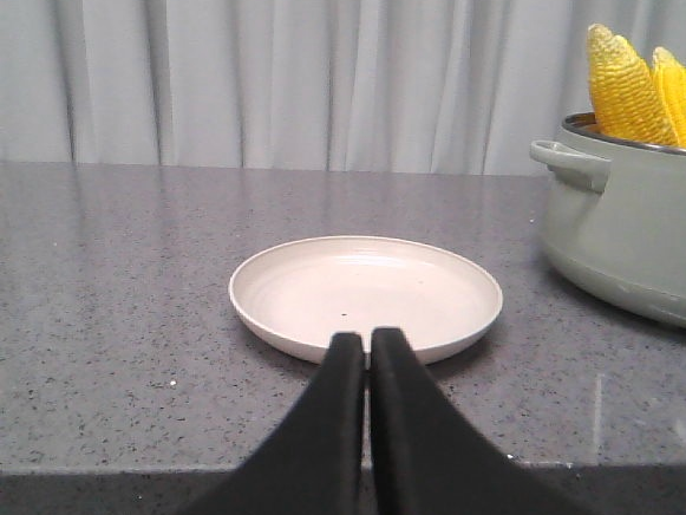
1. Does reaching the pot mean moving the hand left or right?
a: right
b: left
a: right
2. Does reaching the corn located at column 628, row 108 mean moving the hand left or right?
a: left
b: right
b: right
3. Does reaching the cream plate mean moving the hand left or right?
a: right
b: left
b: left
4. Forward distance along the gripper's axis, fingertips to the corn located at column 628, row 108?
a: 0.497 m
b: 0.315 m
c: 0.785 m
b: 0.315 m
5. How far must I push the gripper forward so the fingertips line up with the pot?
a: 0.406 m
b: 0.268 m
b: 0.268 m
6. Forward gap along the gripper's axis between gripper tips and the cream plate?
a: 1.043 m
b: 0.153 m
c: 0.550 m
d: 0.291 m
d: 0.291 m
